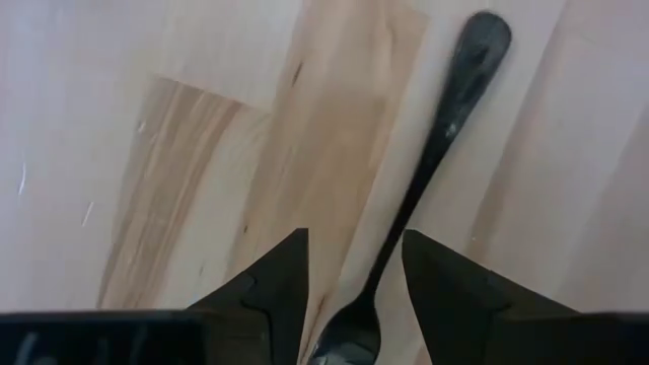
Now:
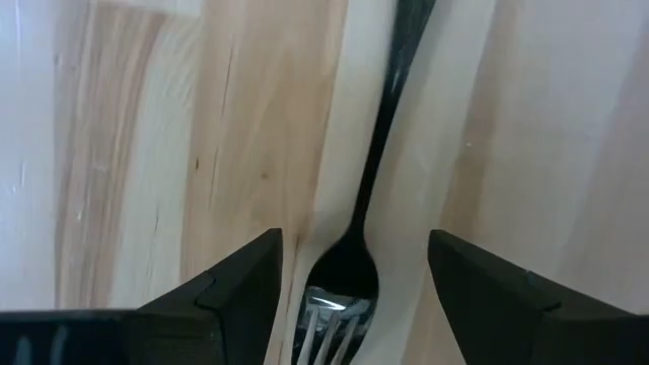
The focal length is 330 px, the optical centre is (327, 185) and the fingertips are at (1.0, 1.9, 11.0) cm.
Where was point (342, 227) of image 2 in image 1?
[357, 292]
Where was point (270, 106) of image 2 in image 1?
[318, 189]
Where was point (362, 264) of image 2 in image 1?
[369, 322]
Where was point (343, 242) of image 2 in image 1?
[356, 304]
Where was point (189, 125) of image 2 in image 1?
[245, 196]
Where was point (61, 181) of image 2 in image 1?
[120, 228]
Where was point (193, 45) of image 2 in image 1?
[260, 132]
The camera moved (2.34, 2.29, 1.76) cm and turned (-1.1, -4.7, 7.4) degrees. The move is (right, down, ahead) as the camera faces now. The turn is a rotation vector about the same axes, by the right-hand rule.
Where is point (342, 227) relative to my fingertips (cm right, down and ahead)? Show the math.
In image 1: (357, 292)
Lens distortion: small
Corrected for the turn = (357, 292) rotated by (1.1, 4.7, -7.4) degrees = (398, 280)
Parallax in x = 398 − 342 = 56 px
Pixels from centre = 398 − 327 = 71 px
Depth = (focal length × move right − pixels from centre × move ahead) ÷ parallax = (330 × 2.34 − 71 × 1.76) ÷ 56 = (772.2 − 124.96) ÷ 56 = 647.24 ÷ 56 = 11.6 cm
Right of the camera = (x − centre x) × depth ÷ focal length = (342 − 327) × 11.6 ÷ 330 = 0.5 cm
Down from the camera = (y − centre y) × depth ÷ focal length = (227 − 185) × 11.6 ÷ 330 = 1.5 cm
From the fingertips = (right, down, depth) − fingertips = (0.5, 1.5, 11.6) − (1.0, 1.9, 11.0) = (-0.5, -0.4, 0.6) cm
If I closed now, would that point be between the fingertips? maybe
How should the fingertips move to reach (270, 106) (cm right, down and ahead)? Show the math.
In image 1: (318, 189)
Lens distortion: small
Corrected for the turn = (318, 189) rotated by (1.1, 4.7, -7.4) degrees = (345, 182)
Parallax in y = 182 − 106 = 76 px
Pixels from centre = 182 − 185 = -3 px
Depth = (focal length × move down − pixels from centre × move ahead) ÷ parallax = (330 × 2.29 − (-3) × 1.76) ÷ 76 = (755.7 − (-5.28)) ÷ 76 = 760.98 ÷ 76 = 10.0 cm
Right of the camera = (x − centre x) × depth ÷ focal length = (270 − 327) × 10.0 ÷ 330 = -1.7 cm
Down from the camera = (y − centre y) × depth ÷ focal length = (106 − 185) × 10.0 ÷ 330 = -2.4 cm
From the fingertips = (right, down, depth) − fingertips = (-1.7, -2.4, 10.0) − (1.0, 1.9, 11.0) = (-2.7, -4.3, -1.0) cm
If I closed now, would that point be between the fingertips? no
